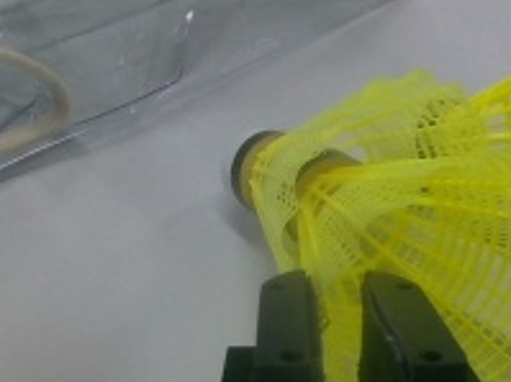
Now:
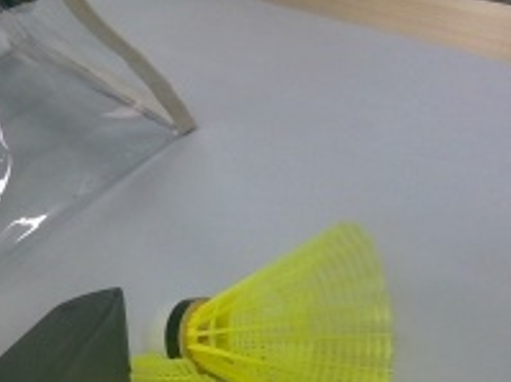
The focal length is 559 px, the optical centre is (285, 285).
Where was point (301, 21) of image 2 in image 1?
out of view
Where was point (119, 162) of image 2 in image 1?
[331, 15]
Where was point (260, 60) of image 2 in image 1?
out of view
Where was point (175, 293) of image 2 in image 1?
hidden
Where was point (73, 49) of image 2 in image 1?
out of view
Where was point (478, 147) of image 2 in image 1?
out of view
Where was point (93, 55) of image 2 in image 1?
out of view
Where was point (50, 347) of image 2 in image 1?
on the gripper
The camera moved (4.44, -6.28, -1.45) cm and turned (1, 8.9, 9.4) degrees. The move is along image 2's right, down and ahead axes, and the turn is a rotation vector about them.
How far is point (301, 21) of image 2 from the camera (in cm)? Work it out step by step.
Same point in image 1: out of view, so can't triangulate
Depth ≈ 35.5 cm
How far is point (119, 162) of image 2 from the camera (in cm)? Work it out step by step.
Same point in image 1: (331, 15)
Lens distortion: small
Corrected for the turn = (331, 15) rotated by (-1, -8.9, -9.4) degrees = (200, 29)
Parallax in y = 29 - 162 = -133 px
Pixels from centre = 29 - 285 = -256 px
Depth = (focal length · move down - pixels from centre · move ahead) / parallax = (559 · (-6.28) - (-256) · (-1.45)) / (-133) = (-3510.52 - 371.2) / (-133) = -3881.72 / (-133) = 29.2 cm
